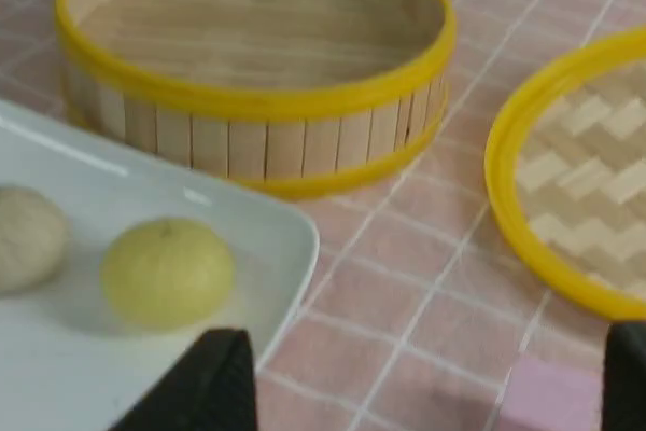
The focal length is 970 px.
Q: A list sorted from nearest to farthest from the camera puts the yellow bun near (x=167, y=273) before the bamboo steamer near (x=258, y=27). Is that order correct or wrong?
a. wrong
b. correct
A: b
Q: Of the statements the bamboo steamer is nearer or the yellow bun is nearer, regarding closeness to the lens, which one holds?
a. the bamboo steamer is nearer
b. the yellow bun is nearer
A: b
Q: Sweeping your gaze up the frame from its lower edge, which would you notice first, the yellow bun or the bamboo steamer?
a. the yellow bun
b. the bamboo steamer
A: a
